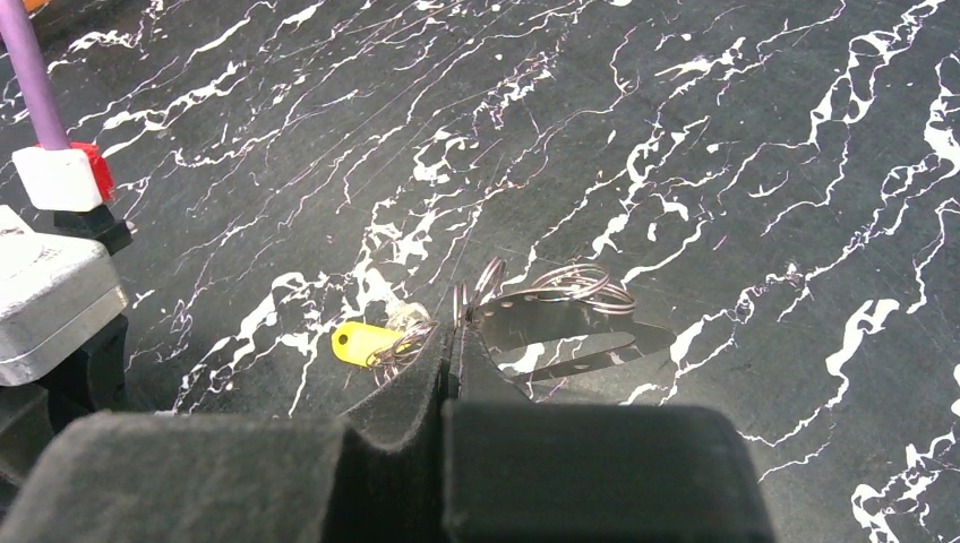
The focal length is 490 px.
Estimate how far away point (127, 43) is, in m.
0.404
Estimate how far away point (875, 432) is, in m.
0.224
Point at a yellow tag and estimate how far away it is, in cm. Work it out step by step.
Position in the image: (358, 338)
Edges: (360, 366), (369, 325)
Size in pixels = √((369 − 360)² + (366 − 325)²) = 42 px
Real size ≈ 2.3 cm
Distance = focal length × real size / size in pixels = 490 × 2.3 / 42 = 26.8 cm
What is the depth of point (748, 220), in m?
0.271
